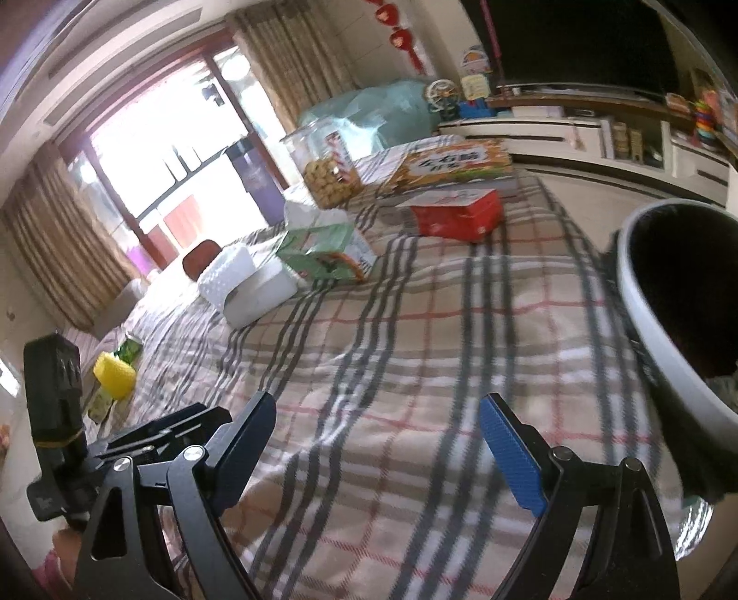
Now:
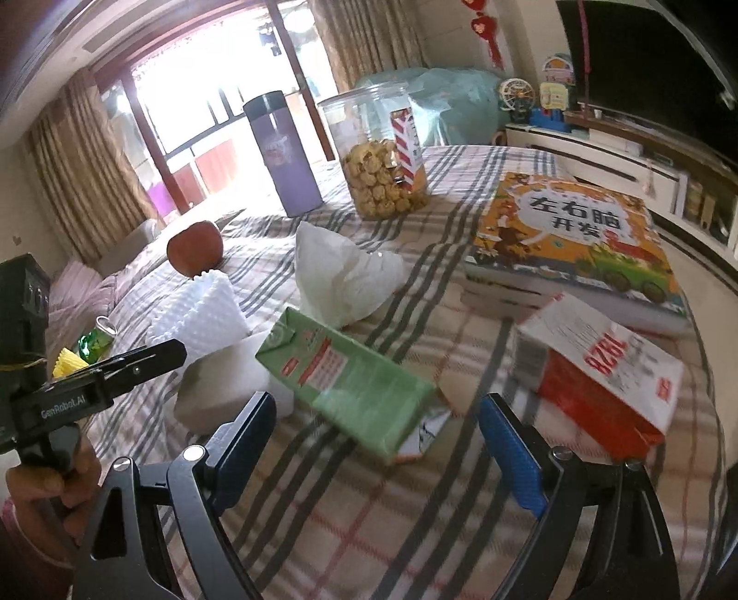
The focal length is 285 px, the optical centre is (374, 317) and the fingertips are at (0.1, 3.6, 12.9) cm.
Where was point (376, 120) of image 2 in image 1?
[319, 144]
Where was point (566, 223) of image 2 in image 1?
[438, 167]
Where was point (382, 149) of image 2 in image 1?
[325, 161]
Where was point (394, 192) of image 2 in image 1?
[338, 186]
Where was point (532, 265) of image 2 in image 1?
[413, 189]
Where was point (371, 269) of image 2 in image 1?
[328, 218]
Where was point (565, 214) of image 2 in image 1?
[440, 163]
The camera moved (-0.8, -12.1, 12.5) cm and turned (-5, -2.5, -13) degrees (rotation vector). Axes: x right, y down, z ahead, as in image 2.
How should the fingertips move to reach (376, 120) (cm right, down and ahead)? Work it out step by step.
Same point in image 1: (319, 144)
Lens distortion: too large to triangulate
Depth by eye ≈ 23.7 cm
Right of the camera ≈ 0.2 cm
Down from the camera ≈ -19.8 cm
Offset = (right, down, depth) - fingertips = (0.2, -19.8, 23.7) - (0.1, 3.6, 12.9) = (0.1, -23.4, 10.8) cm
Between the fingers? no
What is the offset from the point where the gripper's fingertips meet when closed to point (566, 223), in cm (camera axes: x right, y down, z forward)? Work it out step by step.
Same point in image 1: (438, 167)
Lens distortion: too large to triangulate
Depth by eye ≈ 17.5 cm
Right of the camera ≈ 14.8 cm
Down from the camera ≈ -7.2 cm
Offset = (right, down, depth) - fingertips = (14.8, -7.2, 17.5) - (0.1, 3.6, 12.9) = (14.7, -10.8, 4.6) cm
Between the fingers? no
